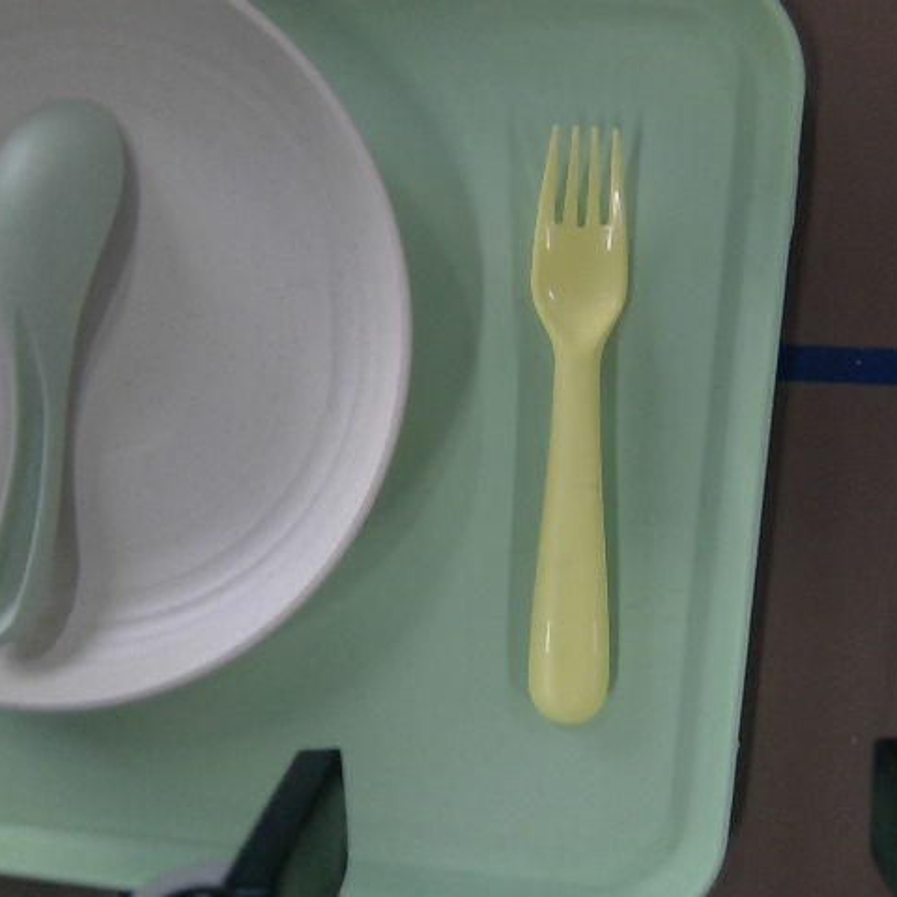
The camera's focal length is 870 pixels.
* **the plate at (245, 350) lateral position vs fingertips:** Left by 3.6 in
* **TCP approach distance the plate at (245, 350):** 3.3 in
